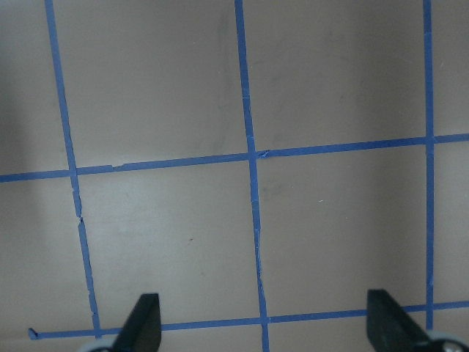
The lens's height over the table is 18.0 inches.
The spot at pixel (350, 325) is 0.0 inches above the table.
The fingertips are 12.0 inches off the table.
